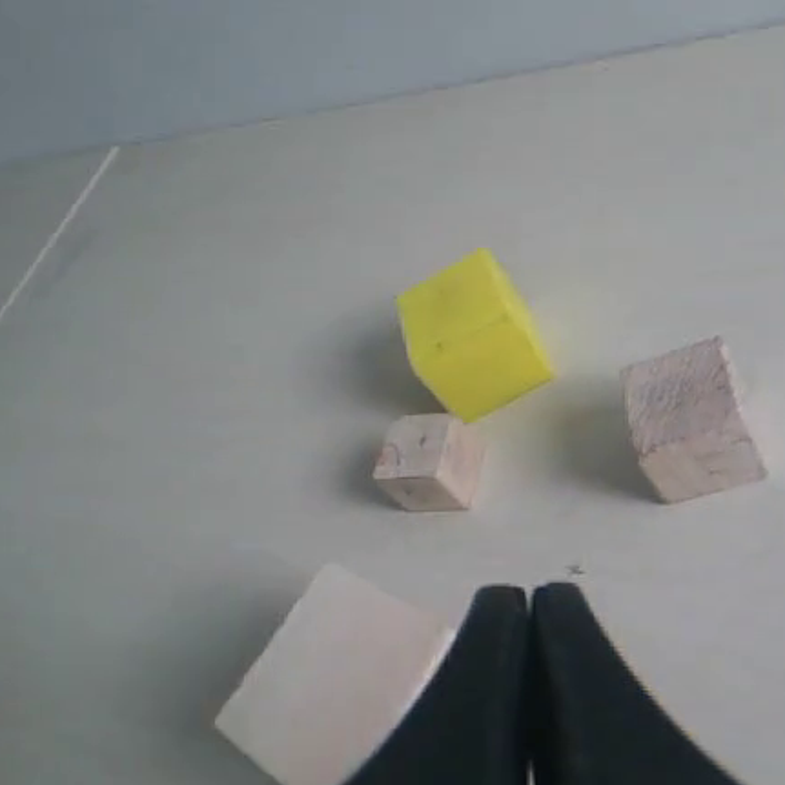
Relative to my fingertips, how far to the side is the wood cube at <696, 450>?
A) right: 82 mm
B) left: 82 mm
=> A
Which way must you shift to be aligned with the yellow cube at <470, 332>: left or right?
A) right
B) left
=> B
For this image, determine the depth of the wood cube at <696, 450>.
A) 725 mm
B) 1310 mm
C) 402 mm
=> C
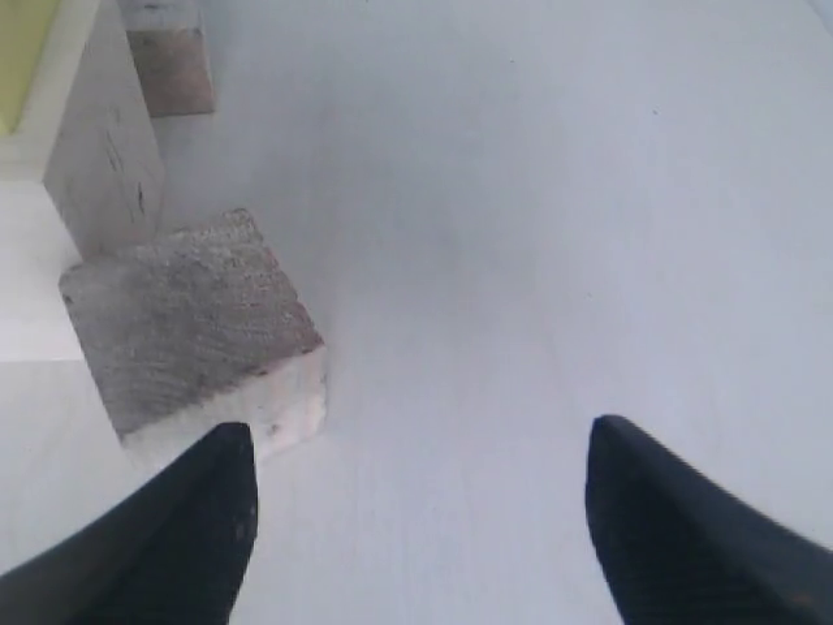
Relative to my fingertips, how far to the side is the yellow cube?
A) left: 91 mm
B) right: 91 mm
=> A
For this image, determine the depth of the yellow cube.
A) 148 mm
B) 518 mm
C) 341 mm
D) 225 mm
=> A
